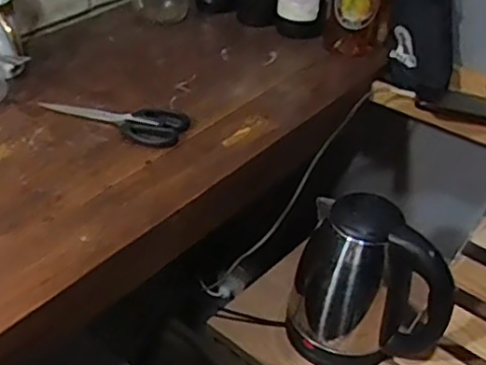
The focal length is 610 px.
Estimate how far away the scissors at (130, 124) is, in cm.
76.2
